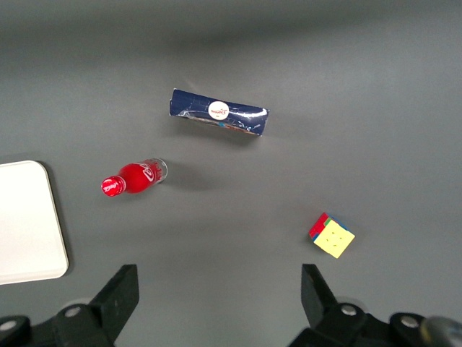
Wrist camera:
Relative to the bottle, is the gripper on the right or the left in this photo?
A: left
B: right
B
To get the small multicoloured cube seen at <328, 233> over to the bottle, would it have to go right or left in the image?
A: right
B: left
B
